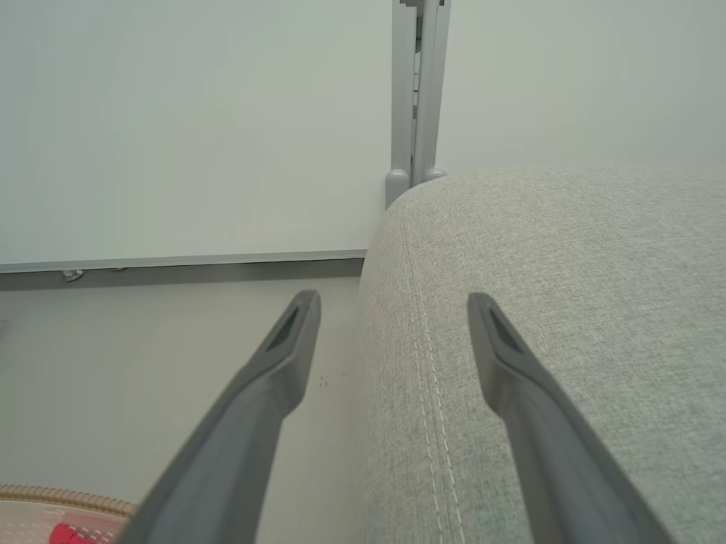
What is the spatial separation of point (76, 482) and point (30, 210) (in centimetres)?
46.9

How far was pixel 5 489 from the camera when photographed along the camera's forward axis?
31.1 cm

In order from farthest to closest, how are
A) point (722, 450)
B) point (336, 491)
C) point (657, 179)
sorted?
point (336, 491) → point (657, 179) → point (722, 450)

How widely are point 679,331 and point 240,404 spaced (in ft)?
0.609

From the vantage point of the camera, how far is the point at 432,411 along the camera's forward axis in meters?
0.168

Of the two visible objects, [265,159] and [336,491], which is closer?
[336,491]

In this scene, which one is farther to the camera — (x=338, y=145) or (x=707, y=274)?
(x=338, y=145)

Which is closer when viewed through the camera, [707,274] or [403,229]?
[707,274]

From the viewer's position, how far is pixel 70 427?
1.727 ft

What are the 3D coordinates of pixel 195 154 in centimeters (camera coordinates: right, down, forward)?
(-26.8, -18.8, 59.9)

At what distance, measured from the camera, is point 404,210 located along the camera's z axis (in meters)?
0.326

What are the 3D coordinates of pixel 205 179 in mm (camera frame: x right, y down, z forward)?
(-262, -154, 625)

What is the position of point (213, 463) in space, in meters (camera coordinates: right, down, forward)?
(-0.025, 0.032, 0.062)

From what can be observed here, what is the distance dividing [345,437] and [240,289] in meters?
0.390

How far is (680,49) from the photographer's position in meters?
0.511

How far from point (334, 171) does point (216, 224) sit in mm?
237

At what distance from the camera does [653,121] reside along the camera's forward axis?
57.5 centimetres

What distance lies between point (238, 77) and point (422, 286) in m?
0.472

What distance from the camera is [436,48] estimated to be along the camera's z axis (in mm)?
517

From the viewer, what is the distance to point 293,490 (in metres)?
0.446

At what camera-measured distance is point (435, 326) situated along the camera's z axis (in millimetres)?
202

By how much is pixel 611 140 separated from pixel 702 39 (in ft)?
0.585

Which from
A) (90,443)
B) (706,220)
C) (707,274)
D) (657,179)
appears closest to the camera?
(707,274)
